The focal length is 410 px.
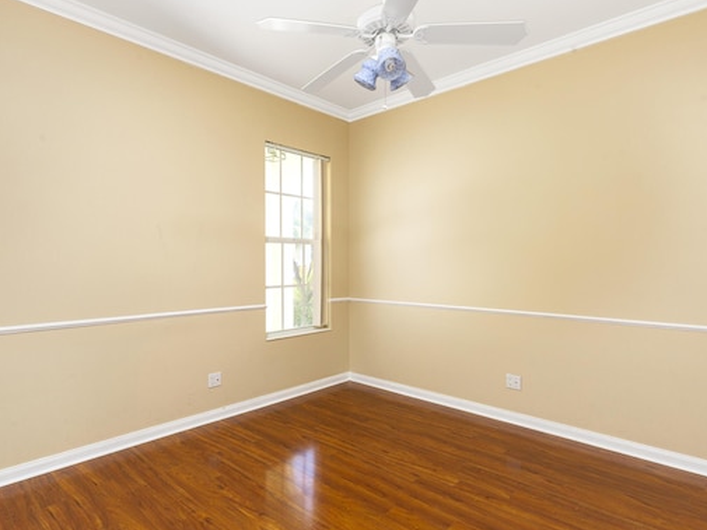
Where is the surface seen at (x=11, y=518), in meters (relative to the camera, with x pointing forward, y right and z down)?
(1.92, -1.68, 1.24)

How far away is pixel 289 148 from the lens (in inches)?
150

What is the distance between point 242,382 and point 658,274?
3076 millimetres

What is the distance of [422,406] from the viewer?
3641mm

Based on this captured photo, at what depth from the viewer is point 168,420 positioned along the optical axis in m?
2.91

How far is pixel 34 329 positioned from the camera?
7.55 ft

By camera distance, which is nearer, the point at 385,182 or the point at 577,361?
the point at 577,361

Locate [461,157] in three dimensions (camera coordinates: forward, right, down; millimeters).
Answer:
(3587, 909, -918)

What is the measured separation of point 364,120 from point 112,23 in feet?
7.77

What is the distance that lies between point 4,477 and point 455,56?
4031mm

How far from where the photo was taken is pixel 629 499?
89.7 inches

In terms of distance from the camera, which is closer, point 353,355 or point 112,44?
point 112,44

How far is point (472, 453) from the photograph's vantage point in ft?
9.07

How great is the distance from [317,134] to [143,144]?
174 centimetres

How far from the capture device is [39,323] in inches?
91.5

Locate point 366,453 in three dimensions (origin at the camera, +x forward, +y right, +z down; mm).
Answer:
(2723, 77, 1252)

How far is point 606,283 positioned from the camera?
9.51 ft

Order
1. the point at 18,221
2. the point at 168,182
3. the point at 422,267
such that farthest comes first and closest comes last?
the point at 422,267 → the point at 168,182 → the point at 18,221

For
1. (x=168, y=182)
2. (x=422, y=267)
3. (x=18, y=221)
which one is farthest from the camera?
(x=422, y=267)

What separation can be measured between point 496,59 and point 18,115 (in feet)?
10.8

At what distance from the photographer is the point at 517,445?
2.91m

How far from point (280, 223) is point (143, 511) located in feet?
8.24

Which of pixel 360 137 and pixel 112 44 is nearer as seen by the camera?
pixel 112 44
